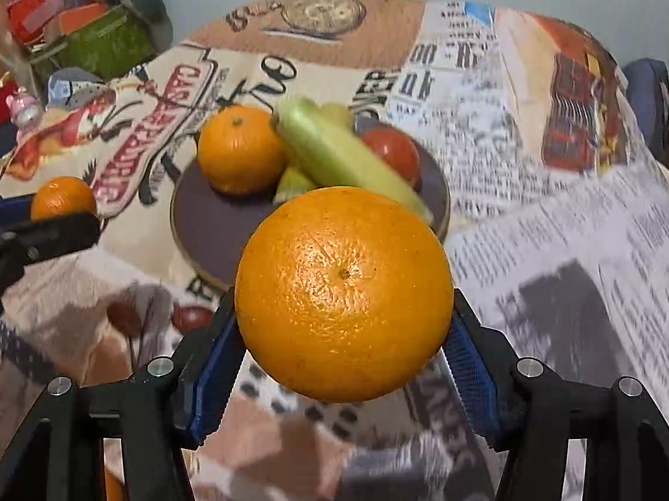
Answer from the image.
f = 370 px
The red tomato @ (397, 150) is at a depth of 23.4cm.
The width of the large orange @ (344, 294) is 6.0cm.
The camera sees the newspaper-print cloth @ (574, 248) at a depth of 21.0cm.
